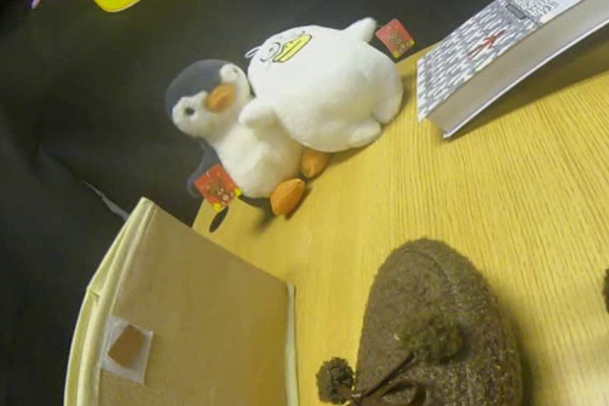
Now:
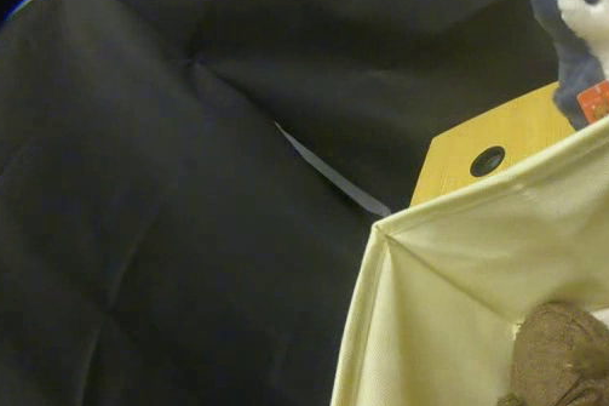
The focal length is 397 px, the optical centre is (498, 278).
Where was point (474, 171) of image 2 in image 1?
[210, 225]
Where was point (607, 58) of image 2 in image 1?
[217, 146]
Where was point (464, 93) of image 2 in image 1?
hidden
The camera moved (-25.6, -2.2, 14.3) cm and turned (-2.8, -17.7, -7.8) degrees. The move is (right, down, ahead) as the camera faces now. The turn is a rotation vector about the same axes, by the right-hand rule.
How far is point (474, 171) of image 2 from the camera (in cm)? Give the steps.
Same point in image 1: (210, 225)
Lens distortion: too large to triangulate
Depth ≈ 52.7 cm
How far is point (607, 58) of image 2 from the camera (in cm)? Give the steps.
Same point in image 1: (217, 146)
Lens distortion: too large to triangulate
Depth ≈ 25.9 cm
